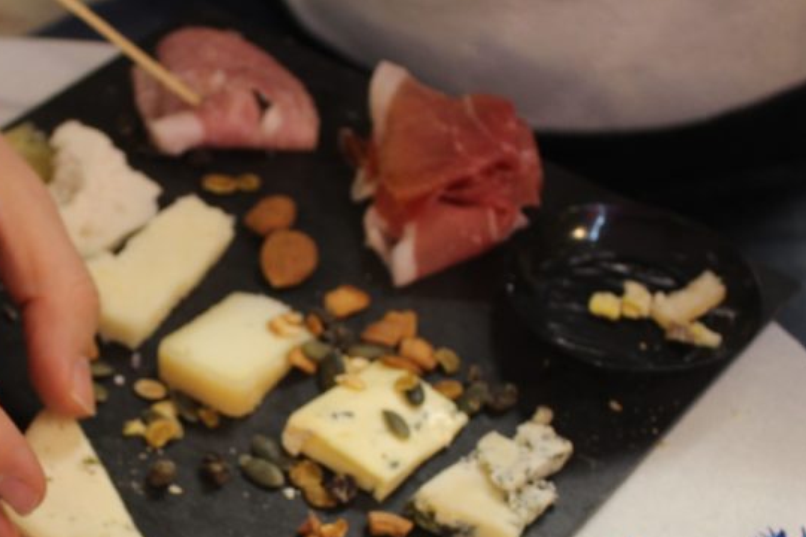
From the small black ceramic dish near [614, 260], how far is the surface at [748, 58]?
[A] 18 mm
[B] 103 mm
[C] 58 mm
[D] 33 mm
B
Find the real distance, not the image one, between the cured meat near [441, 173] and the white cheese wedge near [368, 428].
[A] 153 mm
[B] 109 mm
B
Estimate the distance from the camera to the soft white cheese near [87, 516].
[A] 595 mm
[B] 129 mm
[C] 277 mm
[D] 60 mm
A
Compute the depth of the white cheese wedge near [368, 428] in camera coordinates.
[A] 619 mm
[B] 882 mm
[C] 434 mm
A
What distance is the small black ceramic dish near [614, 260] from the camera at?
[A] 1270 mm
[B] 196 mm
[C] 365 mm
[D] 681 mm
D
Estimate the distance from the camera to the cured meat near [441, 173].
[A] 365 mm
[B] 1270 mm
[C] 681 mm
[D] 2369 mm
C
